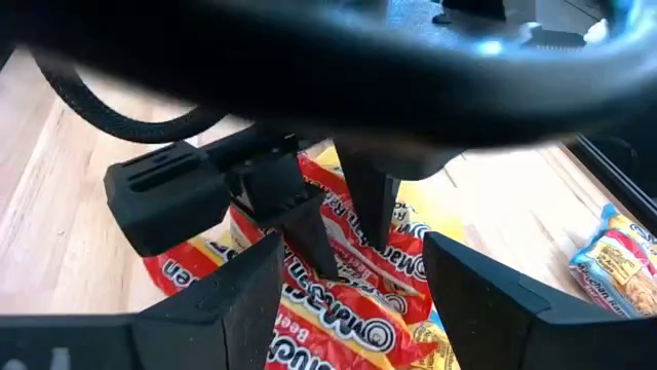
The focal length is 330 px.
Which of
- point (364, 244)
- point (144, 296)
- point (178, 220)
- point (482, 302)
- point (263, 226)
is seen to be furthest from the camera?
point (144, 296)

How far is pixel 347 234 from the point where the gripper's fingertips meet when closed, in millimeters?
100

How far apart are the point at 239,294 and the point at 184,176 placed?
57mm

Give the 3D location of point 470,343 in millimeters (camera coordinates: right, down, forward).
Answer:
(35, 37, 79)

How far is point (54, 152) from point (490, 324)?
0.367 metres

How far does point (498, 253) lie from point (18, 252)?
1.324 ft

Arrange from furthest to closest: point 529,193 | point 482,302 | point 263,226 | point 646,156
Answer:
point 646,156 > point 529,193 > point 263,226 > point 482,302

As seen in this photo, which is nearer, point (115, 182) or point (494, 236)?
point (115, 182)

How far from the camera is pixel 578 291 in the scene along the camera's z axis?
1.053ft

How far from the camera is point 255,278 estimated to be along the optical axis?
7.4 cm

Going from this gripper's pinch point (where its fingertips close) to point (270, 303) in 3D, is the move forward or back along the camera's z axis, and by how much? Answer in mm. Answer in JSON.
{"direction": "back", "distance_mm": 21}

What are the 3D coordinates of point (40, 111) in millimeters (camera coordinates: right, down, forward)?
(-284, -75, 327)

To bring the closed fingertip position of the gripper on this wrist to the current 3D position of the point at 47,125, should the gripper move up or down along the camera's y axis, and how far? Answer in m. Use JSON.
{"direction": "up", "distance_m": 0.078}

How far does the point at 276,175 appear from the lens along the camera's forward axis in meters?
0.128

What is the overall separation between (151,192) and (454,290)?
0.092m

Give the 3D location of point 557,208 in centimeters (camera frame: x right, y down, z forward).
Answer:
(28.0, 2.5, 39.9)

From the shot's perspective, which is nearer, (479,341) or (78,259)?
(479,341)

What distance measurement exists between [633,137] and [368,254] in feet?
7.690

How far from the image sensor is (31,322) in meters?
0.034

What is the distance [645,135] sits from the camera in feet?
5.839

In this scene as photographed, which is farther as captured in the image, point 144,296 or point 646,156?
point 646,156

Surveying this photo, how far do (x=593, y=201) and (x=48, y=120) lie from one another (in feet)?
2.058

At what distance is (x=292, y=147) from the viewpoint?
0.136 m

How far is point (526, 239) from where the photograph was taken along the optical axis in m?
0.352

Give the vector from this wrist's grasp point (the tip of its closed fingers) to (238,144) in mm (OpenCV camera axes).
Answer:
(-44, -35, 17)

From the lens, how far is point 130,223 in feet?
0.312

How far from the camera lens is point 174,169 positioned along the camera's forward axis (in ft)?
0.350
